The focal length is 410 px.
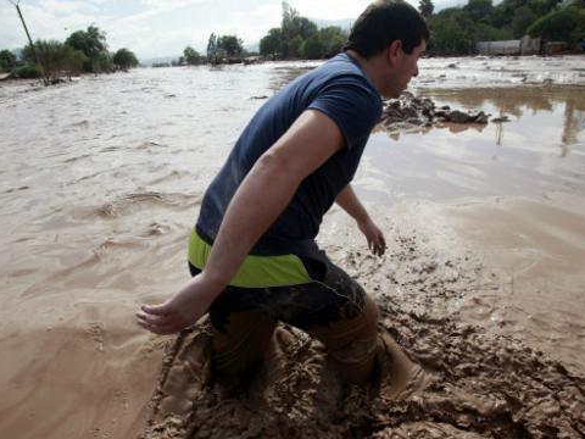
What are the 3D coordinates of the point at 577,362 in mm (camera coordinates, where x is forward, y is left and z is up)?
(2031, -1441, -725)

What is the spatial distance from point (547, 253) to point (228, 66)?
3223 inches

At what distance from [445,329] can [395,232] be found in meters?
1.46

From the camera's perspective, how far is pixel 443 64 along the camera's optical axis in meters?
45.0

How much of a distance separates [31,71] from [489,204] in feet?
204

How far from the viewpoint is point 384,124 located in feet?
28.4

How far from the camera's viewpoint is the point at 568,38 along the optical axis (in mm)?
56335

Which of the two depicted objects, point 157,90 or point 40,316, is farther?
point 157,90

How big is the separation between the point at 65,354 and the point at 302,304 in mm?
1529

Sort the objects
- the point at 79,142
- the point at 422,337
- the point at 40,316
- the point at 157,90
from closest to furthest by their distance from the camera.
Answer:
the point at 422,337 → the point at 40,316 → the point at 79,142 → the point at 157,90

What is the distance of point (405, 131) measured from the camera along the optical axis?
808cm

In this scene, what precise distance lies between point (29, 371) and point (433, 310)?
2.26 meters

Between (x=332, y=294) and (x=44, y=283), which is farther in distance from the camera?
(x=44, y=283)

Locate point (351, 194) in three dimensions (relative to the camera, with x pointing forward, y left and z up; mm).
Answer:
(2361, -342, 144)

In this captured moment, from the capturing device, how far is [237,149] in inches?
67.7

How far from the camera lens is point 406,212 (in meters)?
4.09

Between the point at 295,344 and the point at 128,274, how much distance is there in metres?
1.61

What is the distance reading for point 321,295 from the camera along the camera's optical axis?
1604 millimetres

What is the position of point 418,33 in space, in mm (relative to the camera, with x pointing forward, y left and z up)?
(1561, -484, 712)

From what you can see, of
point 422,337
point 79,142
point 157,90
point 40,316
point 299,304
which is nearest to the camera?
point 299,304

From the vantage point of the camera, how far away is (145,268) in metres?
3.26

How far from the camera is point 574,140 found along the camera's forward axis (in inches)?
257

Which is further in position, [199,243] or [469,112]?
[469,112]
